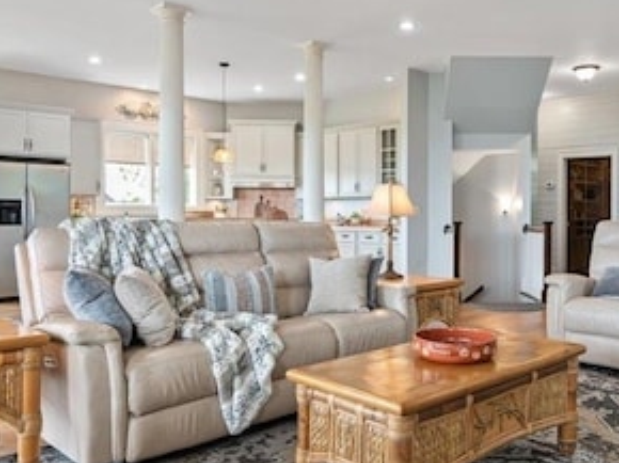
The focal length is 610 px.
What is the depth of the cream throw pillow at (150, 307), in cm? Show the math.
Opposite edges: (127, 269), (166, 345)
Real size ≈ 39.8 cm
Apparent size = √((166 - 127)² + (345 - 269)²) = 85 px
Depth = focal length × real size / apparent size = 610 × 39.8 / 85 = 285.6 cm
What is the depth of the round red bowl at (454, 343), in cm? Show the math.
Opposite edges: (413, 343), (496, 348)
Real size ≈ 33.9 cm
Apparent size = √((496 - 413)² + (348 - 343)²) = 83 px
Depth = focal length × real size / apparent size = 610 × 33.9 / 83 = 249.1 cm
